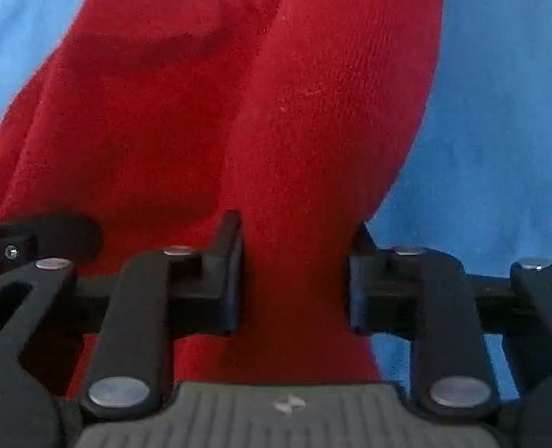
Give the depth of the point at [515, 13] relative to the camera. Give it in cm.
It's 21.7 centimeters away.
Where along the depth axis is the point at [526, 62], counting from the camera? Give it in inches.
Estimated at 8.1 inches.
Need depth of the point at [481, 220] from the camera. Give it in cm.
The depth is 19.3 centimeters.
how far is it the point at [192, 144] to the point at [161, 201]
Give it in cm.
~2.4 centimeters
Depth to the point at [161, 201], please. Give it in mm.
214 millimeters.
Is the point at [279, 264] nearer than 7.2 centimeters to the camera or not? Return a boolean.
false
